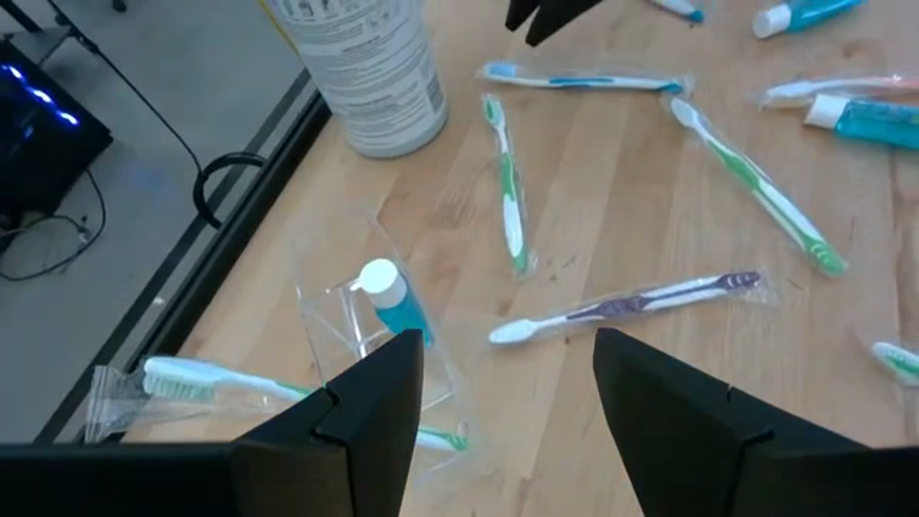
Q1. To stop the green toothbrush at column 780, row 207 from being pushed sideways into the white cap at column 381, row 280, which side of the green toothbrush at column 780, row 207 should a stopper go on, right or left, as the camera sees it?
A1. left

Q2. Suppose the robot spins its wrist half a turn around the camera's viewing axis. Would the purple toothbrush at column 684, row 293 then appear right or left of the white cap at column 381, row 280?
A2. left

